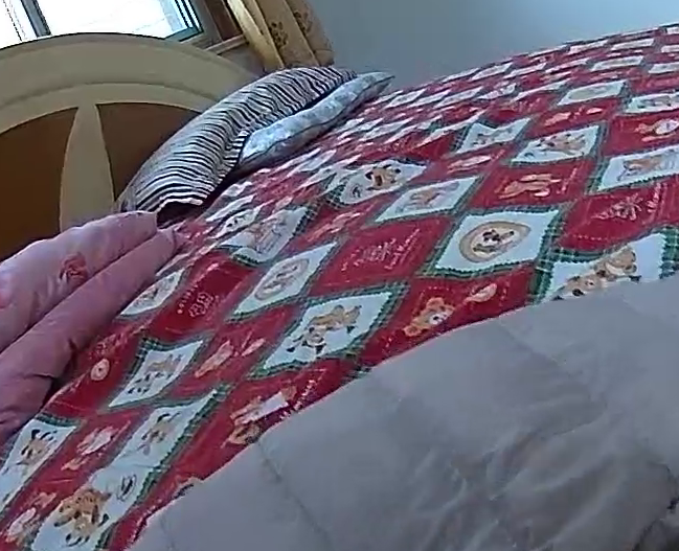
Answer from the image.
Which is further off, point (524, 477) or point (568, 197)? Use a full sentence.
Of point (524, 477) and point (568, 197), the more remote from the camera is point (568, 197).
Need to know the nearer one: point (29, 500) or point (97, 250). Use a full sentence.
Looking at point (29, 500) and point (97, 250), the camera sits closer to point (29, 500).
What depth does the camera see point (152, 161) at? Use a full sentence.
From the viewpoint of this photo, point (152, 161) is 129.0cm away.
